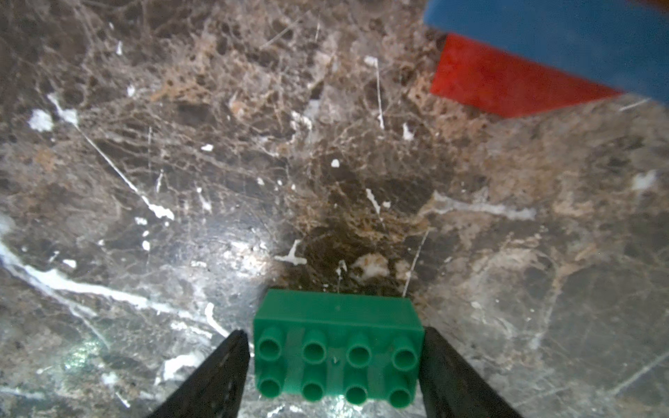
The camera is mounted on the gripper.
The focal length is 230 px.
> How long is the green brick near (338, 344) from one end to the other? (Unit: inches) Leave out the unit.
2.3
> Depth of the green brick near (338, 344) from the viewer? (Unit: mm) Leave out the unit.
86
